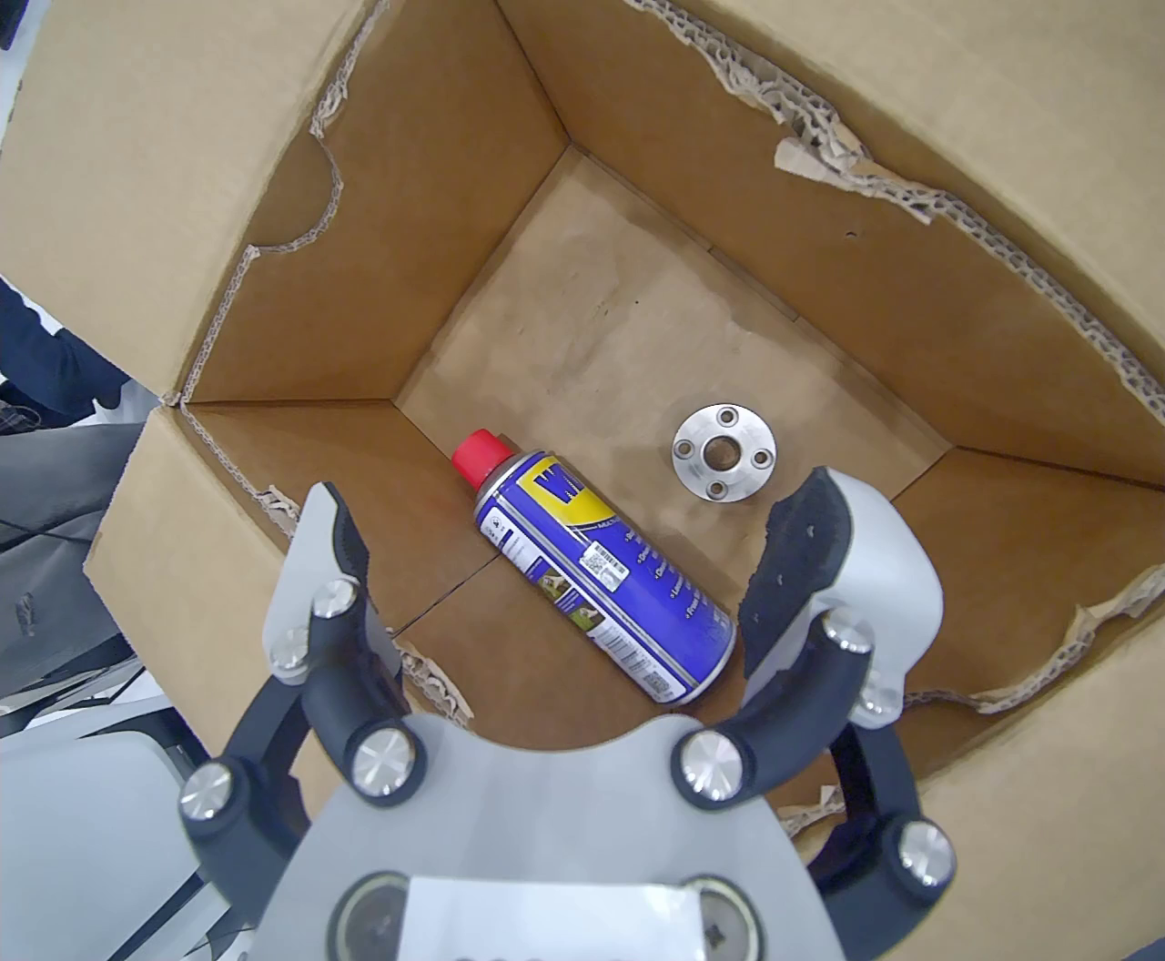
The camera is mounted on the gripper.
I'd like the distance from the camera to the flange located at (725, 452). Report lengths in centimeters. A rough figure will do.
approximately 25 cm

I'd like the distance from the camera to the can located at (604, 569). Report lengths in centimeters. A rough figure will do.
approximately 24 cm

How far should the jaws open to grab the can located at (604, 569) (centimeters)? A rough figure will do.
approximately 6 cm

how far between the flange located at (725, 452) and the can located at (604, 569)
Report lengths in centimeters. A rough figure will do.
approximately 10 cm

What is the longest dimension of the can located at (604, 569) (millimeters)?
approximately 198 mm

